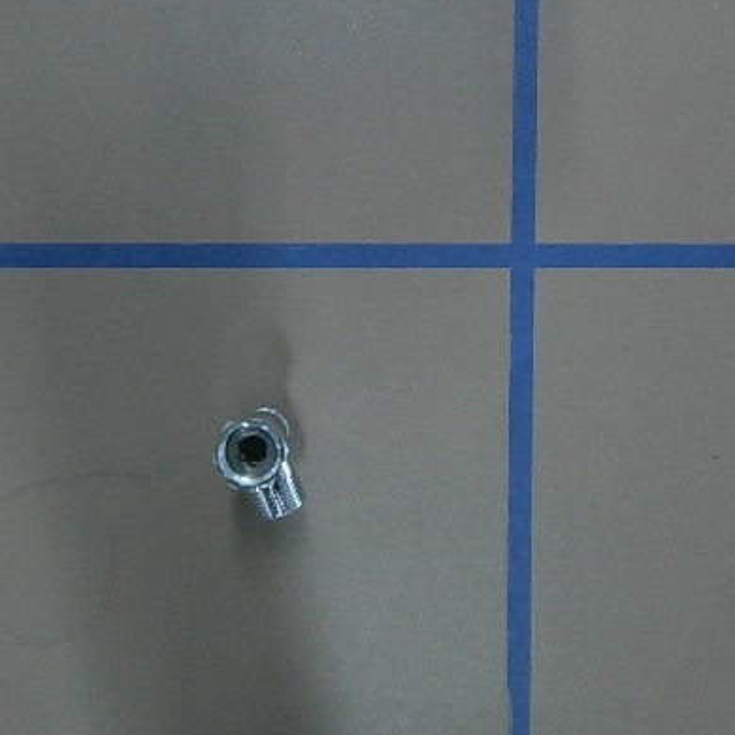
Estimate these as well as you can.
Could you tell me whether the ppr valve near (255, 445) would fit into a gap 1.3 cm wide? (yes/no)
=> No
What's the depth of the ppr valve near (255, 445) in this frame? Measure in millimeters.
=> Depth: 321 mm.
